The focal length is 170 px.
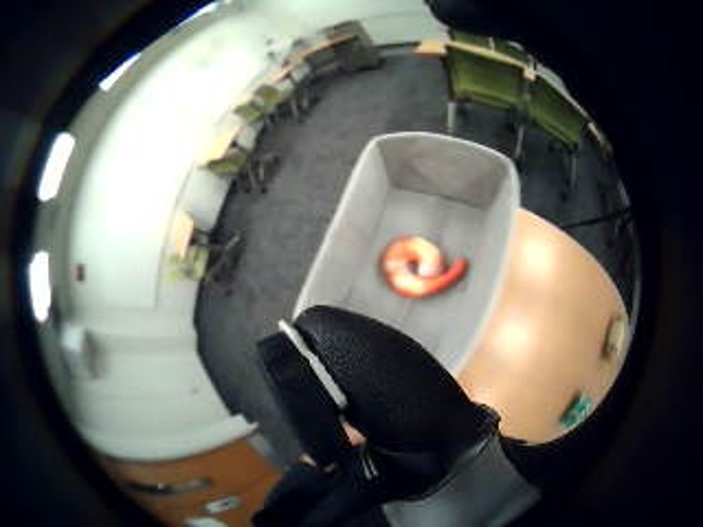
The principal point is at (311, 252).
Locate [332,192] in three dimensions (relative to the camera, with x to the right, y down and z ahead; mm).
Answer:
(141, -419, 1145)

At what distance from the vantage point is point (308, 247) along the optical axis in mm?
1145

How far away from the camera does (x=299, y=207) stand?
1248 millimetres

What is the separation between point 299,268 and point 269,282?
0.28 m

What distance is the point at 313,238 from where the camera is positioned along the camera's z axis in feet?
3.75

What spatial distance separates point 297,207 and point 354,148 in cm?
63.1

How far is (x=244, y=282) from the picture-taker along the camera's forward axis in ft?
4.48

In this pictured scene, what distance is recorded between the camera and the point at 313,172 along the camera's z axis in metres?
1.26

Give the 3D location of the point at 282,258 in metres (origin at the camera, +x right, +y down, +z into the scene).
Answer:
(-0.219, 0.043, 1.227)

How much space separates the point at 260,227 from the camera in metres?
1.40

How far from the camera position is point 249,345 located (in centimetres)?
122.7

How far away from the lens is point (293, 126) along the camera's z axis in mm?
1538

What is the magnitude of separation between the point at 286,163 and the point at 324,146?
1.221 feet

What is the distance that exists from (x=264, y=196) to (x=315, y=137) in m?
0.71

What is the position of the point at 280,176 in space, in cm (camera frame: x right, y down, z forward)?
(-28.8, -67.4, 142.8)

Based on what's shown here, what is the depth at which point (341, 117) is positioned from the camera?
1.27m
